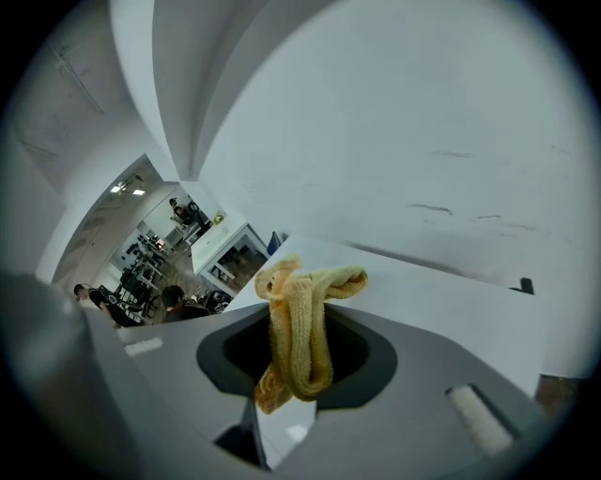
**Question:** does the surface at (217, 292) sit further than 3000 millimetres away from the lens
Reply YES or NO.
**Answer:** NO

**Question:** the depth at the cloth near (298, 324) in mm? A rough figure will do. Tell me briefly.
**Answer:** 79 millimetres from the camera.

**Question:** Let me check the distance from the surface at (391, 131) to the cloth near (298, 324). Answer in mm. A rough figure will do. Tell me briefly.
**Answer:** I'd say 263 millimetres.

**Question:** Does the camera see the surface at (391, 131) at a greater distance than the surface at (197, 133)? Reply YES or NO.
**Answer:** NO

